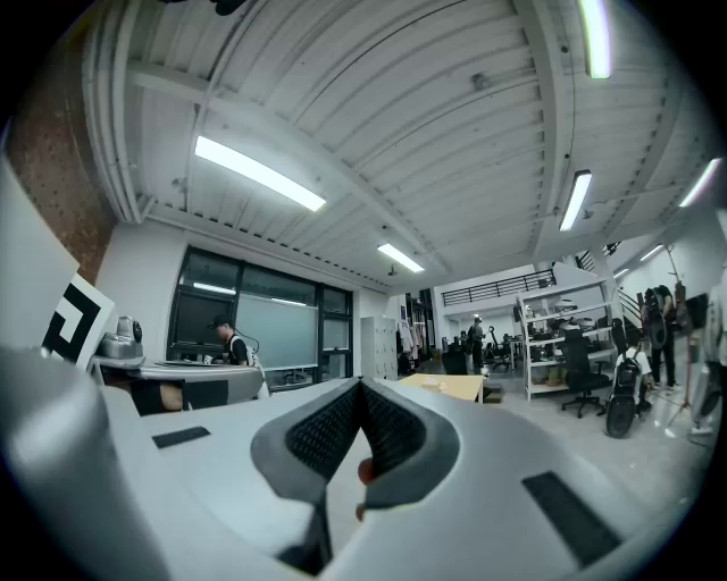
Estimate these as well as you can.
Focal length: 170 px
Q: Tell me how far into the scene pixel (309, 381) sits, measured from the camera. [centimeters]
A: I'd say 305.9 cm.
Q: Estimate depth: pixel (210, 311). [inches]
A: Close to 81.2 in.
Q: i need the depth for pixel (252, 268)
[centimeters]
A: Depth: 266.3 cm.
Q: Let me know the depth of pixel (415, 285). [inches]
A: Roughly 171.6 in.
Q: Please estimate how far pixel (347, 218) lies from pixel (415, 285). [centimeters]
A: About 283.9 cm apart.
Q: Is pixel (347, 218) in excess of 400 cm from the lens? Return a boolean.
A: False
